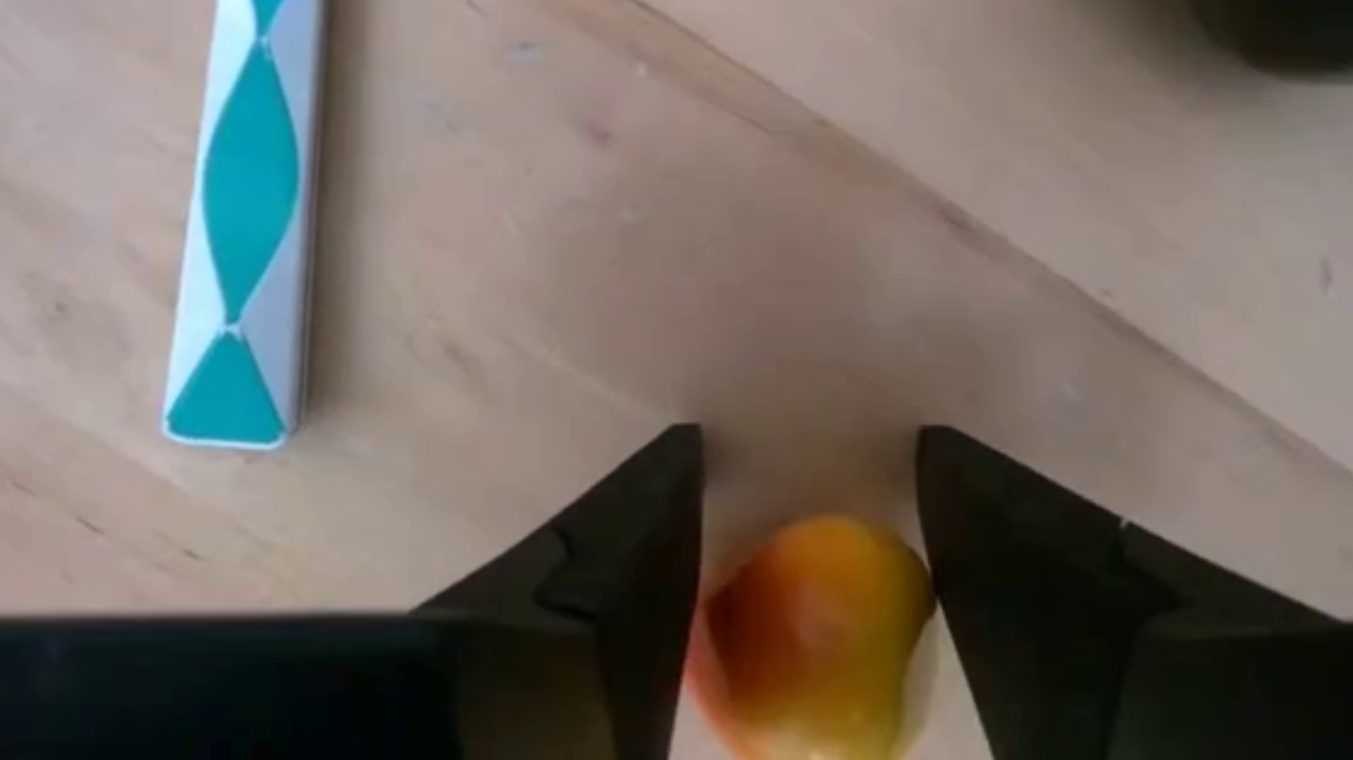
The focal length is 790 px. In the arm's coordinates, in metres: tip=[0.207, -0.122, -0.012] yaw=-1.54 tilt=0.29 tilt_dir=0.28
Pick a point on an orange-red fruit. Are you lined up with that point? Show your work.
Orange-red fruit: at (810, 664)
Going straight down, the gripper lands at: (815, 467)
Offset right in the image ≈ -0.001 m
Offset up in the image ≈ -0.019 m
Image right, in the arm's axes = (cos(yaw), sin(yaw)) = (cos(-1.54), sin(-1.54)) = (0.031, -1.000)
Image up, in the arm's axes = (-sin(yaw), cos(yaw)) = (1.000, 0.031)
Move = offset right * image right + offset up * image up = -0.001 * (0.031, -1.000) + (-0.019) * (1.000, 0.031) = (-0.019, 0.000) m
New position = tip + move = (0.207, -0.122) + (-0.019, 0.000) = (0.188, -0.122) m
Distance to move = sqrt((-0.019)^2 + 0.000^2) = 0.019 m
Lined up (within 0.02 m)? 0.019 < 0.02, so yes
